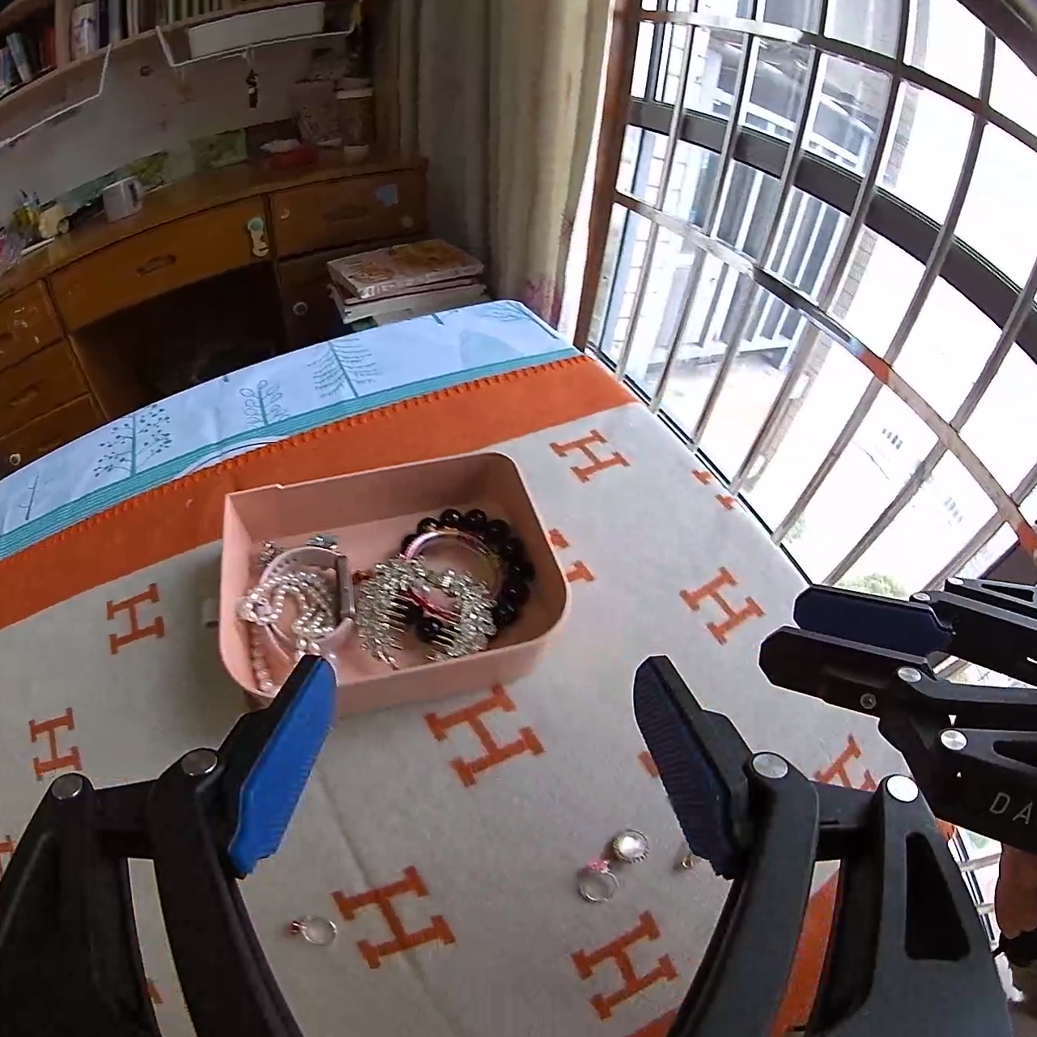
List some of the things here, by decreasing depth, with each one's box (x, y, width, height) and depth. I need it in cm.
stack of books: [328, 240, 163, 89], 75.9 cm
white mug: [103, 176, 41, 45], 66.4 cm
pink plastic tray: [219, 453, 348, 262], 31.4 cm
black bead bracelet: [401, 508, 134, 136], 28.2 cm
pearl necklace: [238, 567, 100, 131], 27.0 cm
silver ring: [610, 829, 39, 35], 20.7 cm
silver ring: [577, 864, 43, 39], 19.7 cm
silver ring: [289, 916, 49, 30], 17.5 cm

